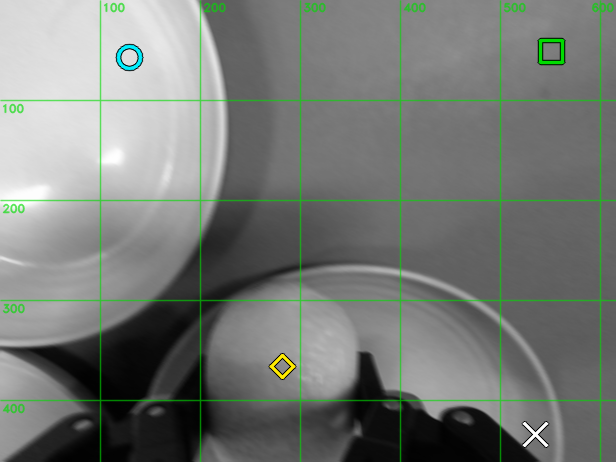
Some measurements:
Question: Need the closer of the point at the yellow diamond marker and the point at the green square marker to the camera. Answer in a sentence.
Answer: That's the point at the yellow diamond marker.

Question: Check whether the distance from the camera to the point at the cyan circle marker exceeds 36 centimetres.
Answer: no

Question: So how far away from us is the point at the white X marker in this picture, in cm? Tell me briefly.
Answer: Close to 17.0 centimetres.

